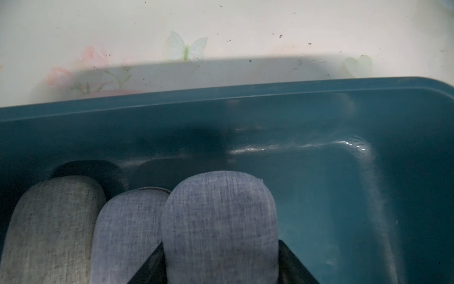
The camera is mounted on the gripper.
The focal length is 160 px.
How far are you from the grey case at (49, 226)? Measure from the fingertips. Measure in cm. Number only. 12.0
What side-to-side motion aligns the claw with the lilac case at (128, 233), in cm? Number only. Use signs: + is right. -6.1
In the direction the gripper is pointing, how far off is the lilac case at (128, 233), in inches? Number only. 0.3
